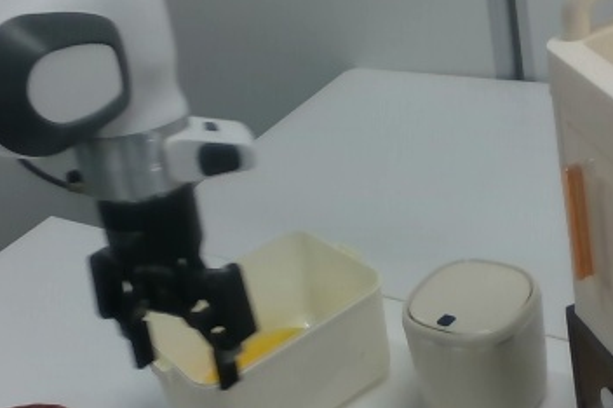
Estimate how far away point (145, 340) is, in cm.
88.2
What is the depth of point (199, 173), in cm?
76.6
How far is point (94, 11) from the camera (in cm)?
69.3
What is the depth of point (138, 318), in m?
0.87
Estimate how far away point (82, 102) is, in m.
0.68
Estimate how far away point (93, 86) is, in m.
0.68
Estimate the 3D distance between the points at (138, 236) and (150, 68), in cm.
12.3
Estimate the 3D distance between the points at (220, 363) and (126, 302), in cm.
9.3
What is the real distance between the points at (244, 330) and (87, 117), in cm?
21.0
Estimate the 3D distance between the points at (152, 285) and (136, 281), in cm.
1.2
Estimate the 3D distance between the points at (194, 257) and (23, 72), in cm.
20.8
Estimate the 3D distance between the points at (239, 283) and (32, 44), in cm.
23.9
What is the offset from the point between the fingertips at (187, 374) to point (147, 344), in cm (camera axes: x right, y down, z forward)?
-3.6, -2.3, 2.1
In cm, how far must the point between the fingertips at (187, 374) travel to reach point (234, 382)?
5.5
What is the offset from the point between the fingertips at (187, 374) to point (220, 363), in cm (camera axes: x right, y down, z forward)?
3.1, -1.3, -4.4
